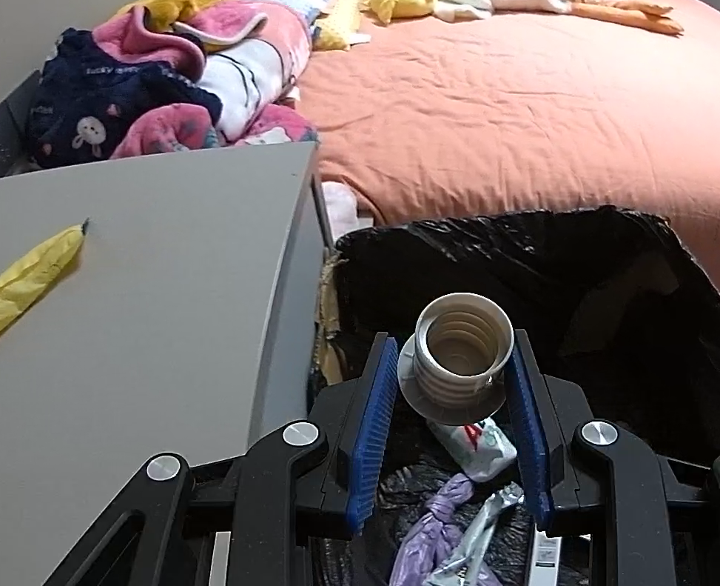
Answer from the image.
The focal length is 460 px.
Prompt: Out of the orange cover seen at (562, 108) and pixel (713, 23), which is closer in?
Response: orange cover seen at (562, 108)

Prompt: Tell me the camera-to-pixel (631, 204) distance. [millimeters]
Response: 696

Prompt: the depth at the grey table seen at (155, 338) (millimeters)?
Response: 242

